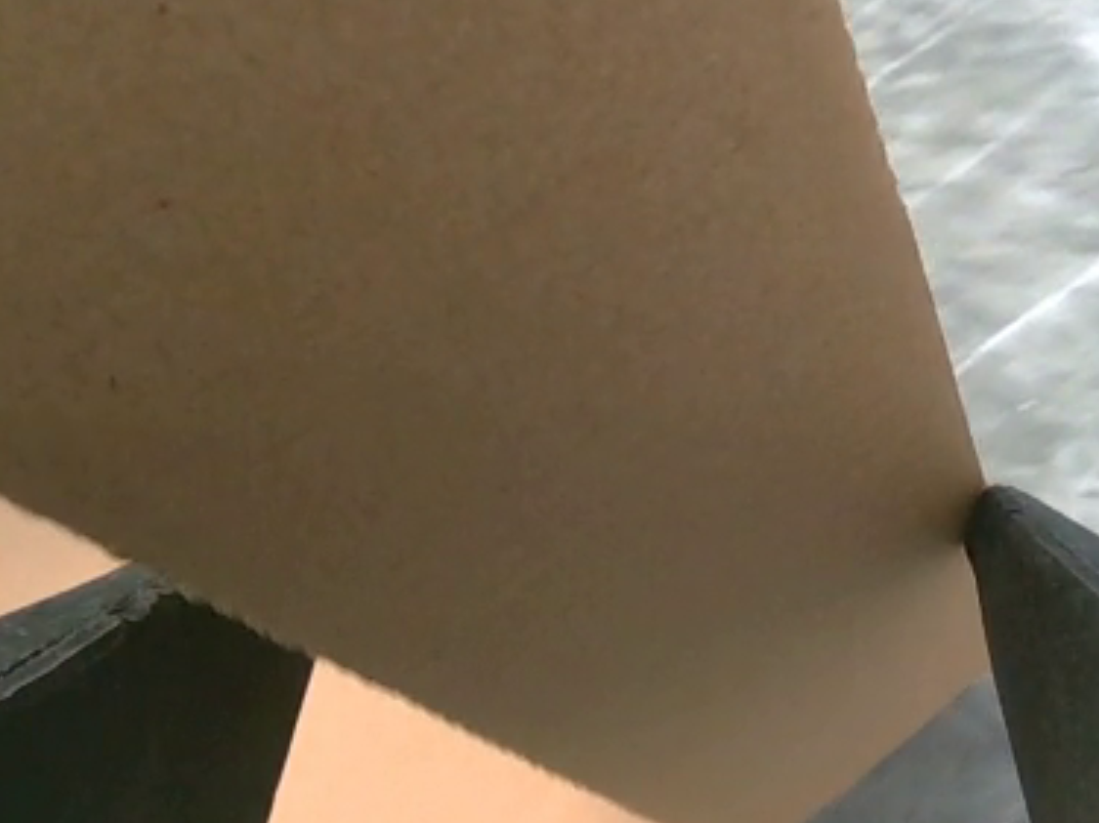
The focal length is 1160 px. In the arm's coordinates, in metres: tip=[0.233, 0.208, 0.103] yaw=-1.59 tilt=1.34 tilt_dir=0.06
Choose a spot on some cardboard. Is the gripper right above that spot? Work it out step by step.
Cardboard: pixel (303, 144)
Going straight down, the gripper lands at: (819, 662)
Error right in the image: about 0.013 m, ignoring height (the point only appears left of the landing spot because of the viewpoint)
Error up in the image: about -0.007 m, ignoring height (the point only appears above the landing spot because of the viewpoint)
Image right, in the arm's axes = (cos(yaw), sin(yaw)) = (cos(-1.59), sin(-1.59)) = (-0.019, -1.000)
Image up, in the arm's axes = (-sin(yaw), cos(yaw)) = (1.000, -0.019)
Move = error right * image right + error up * image up = 0.013 * (-0.019, -1.000) + (-0.007) * (1.000, -0.019) = (-0.007, -0.013) m
Goal = tip + move = (0.233, 0.208) + (-0.007, -0.013) = (0.226, 0.195) m
Distance to move = sqrt((-0.007)^2 + (-0.013)^2) = 0.015 m
Lined up (within 0.02 m)? 0.015 < 0.02, so yes
